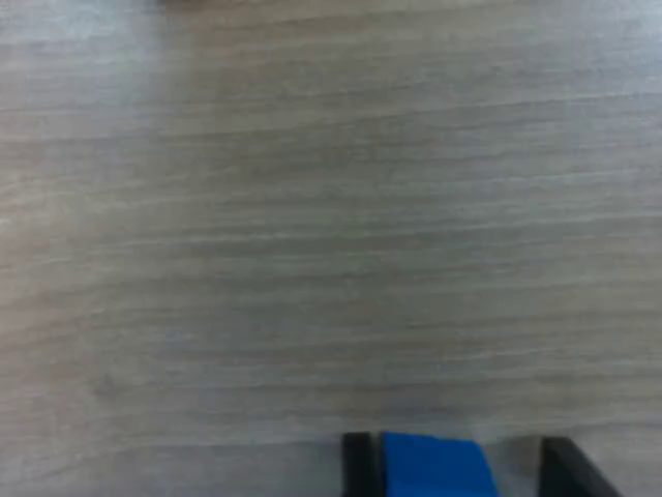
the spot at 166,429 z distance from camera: 7 inches
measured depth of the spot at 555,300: 6 inches
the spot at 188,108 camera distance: 6 inches
